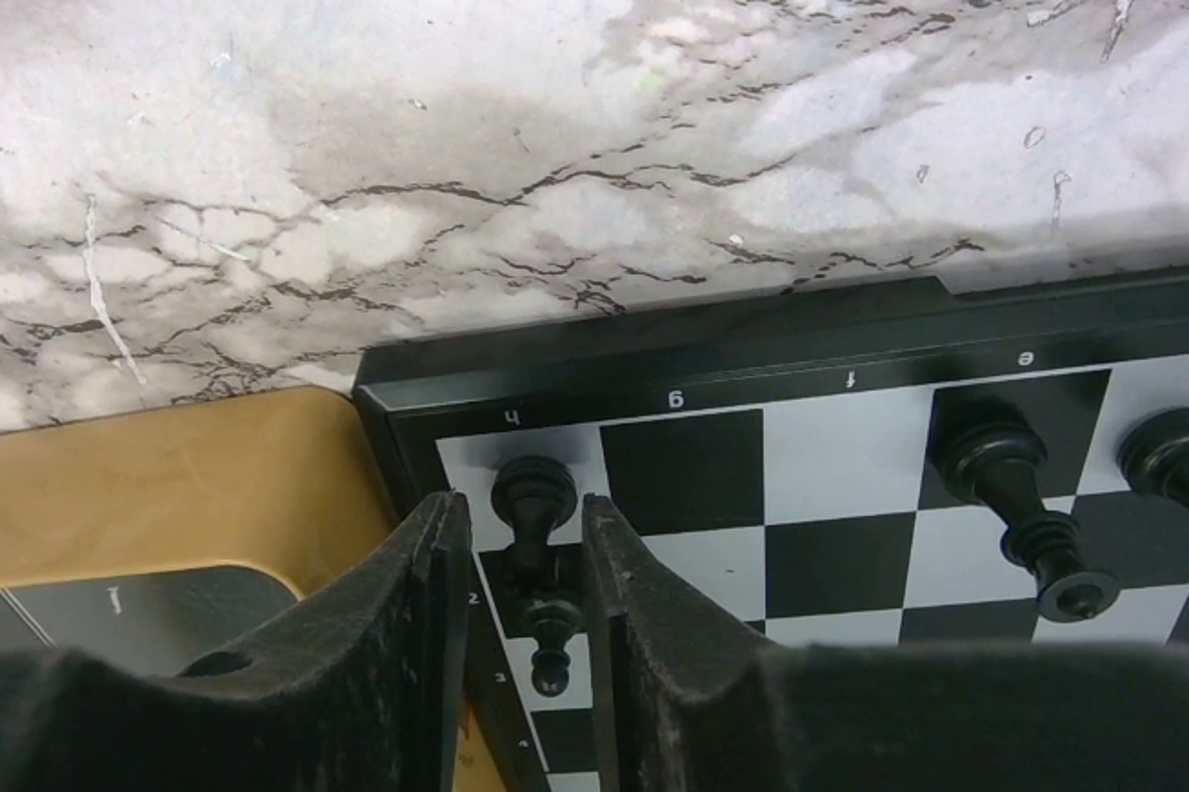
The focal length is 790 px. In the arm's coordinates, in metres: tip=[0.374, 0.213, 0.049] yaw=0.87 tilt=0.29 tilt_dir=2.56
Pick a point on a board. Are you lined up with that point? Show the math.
Board: pixel (737, 413)
Where the gripper would land: (527, 471)
Error right in the image ≈ 0.040 m
Error up in the image ≈ 0.013 m
Image right, in the arm's axes = (cos(yaw), sin(yaw)) = (cos(0.87), sin(0.87)) = (0.645, 0.764)
Image up, in the arm's axes = (-sin(yaw), cos(yaw)) = (-0.764, 0.645)
Move = error right × image right + error up × image up = 0.040 × (0.645, 0.764) + 0.013 × (-0.764, 0.645) = (0.016, 0.039) m
Target = tip + move = (0.374, 0.213) + (0.016, 0.039) = (0.390, 0.252) m
Length of the move = √(0.016² + 0.039²) = 0.042 m
Lined up (within 0.02 m)? 0.042 ≥ 0.02, so no
